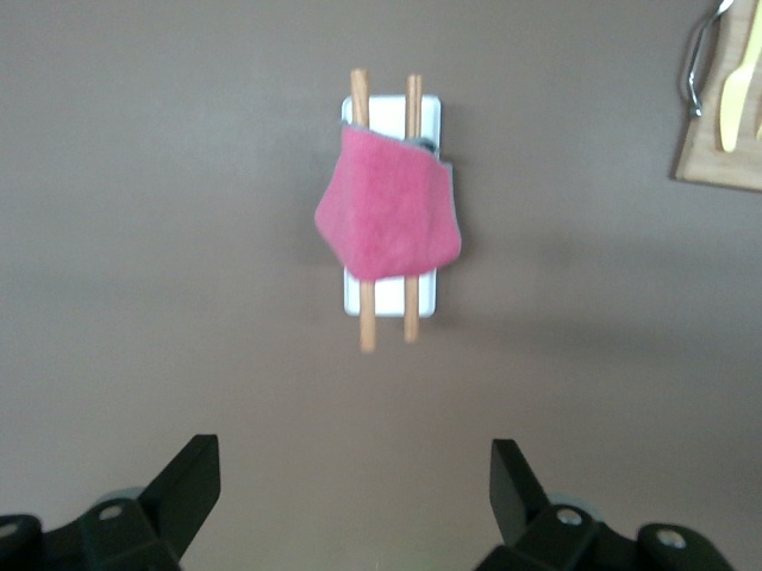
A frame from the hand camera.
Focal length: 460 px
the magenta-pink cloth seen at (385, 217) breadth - 138 mm
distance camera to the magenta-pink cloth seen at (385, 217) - 403 mm
